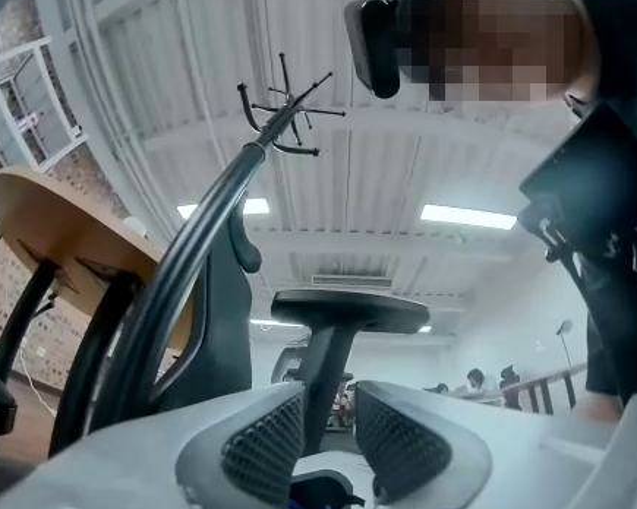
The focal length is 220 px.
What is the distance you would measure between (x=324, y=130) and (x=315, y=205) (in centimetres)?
92.1

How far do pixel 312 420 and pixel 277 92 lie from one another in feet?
7.749

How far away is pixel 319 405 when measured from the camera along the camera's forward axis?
9.06 inches

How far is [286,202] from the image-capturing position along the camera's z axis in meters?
2.730

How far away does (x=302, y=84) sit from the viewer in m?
1.754

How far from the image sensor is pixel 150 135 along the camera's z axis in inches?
77.91

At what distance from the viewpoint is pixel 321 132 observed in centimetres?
209.0

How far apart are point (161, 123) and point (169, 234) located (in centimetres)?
143.6

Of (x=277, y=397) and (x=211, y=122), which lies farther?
(x=211, y=122)

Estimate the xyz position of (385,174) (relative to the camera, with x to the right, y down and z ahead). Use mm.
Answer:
(752, -910, 2368)

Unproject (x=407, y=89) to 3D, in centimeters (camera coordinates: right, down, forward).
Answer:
(78.9, -151.4, 167.9)

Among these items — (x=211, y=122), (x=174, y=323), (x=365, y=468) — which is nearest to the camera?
(x=365, y=468)

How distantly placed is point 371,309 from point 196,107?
101.05 inches

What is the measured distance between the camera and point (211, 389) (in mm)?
352

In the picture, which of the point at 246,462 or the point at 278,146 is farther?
the point at 278,146

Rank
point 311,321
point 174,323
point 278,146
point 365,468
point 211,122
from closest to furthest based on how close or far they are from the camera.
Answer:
point 365,468, point 174,323, point 311,321, point 278,146, point 211,122

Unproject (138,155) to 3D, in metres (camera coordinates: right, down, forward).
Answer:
(-1.930, -1.088, 1.926)

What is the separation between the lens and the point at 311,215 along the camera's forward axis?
2.854 m

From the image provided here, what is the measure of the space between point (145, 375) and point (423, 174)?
2727 millimetres

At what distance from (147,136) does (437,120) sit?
3.004m

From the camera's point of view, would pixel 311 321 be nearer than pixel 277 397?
No

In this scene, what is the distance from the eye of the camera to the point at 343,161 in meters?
2.303

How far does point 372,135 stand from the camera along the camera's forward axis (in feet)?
6.770
